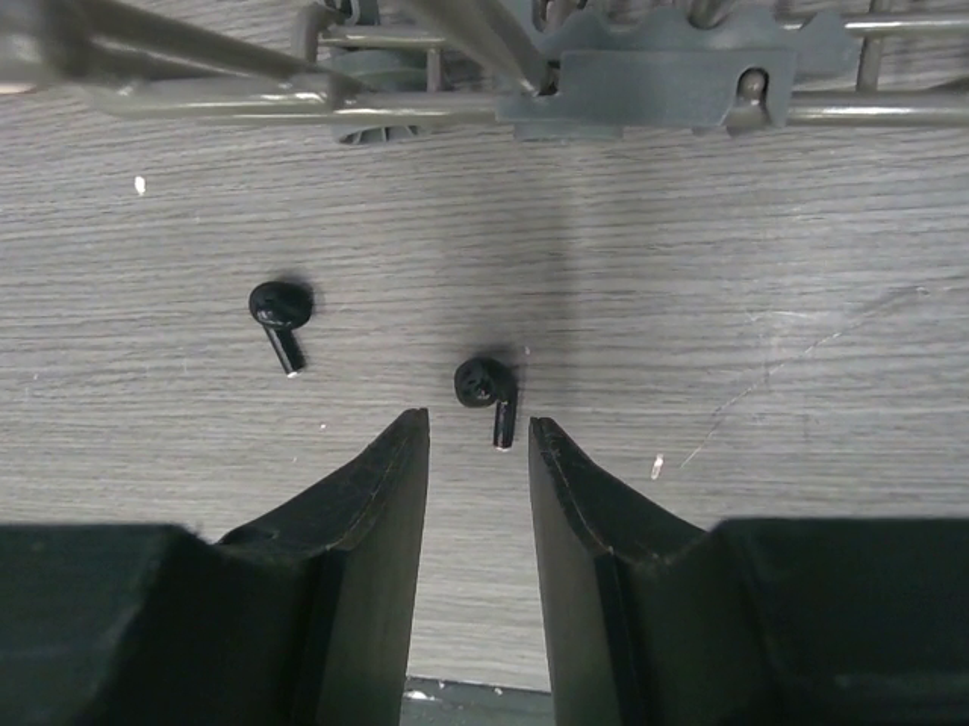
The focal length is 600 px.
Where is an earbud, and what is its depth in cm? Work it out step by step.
Location: (486, 381)
Opposite edges: (466, 362), (513, 423)
Size in pixels = √((513 − 466)² + (423 − 362)²) = 77 px
True size ≈ 2.4 cm
Distance = focal length × true size / size in pixels = 600 × 2.4 / 77 = 18.7 cm
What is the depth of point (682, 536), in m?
0.076
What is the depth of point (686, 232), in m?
0.160
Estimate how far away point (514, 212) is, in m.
0.168
